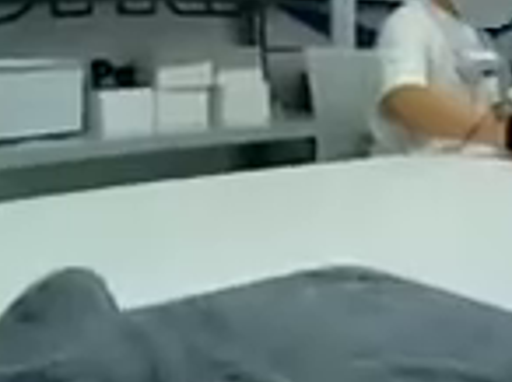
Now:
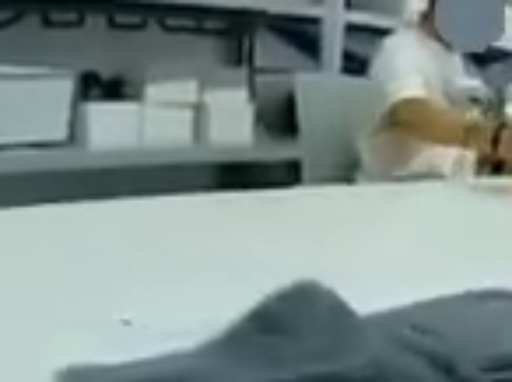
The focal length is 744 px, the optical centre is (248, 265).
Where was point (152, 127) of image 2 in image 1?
[166, 112]
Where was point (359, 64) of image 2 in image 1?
[371, 37]
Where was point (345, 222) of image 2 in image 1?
[359, 196]
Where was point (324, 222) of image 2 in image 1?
[338, 197]
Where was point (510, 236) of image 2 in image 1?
out of view
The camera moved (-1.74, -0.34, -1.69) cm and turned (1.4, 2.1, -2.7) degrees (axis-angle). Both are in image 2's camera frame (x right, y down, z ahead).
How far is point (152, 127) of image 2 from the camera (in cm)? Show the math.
Match in image 1: (166, 112)
Lens distortion: small
With the camera's turn undone = (166, 112) rotated by (-1.4, -2.1, 2.7) degrees = (146, 126)
Disparity in x = 146 - 152 = -6 px, too small to triangulate
Depth ≈ 279.6 cm
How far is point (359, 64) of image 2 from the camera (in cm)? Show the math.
Match in image 1: (371, 37)
Lens distortion: too large to triangulate
Depth ≈ 358.0 cm
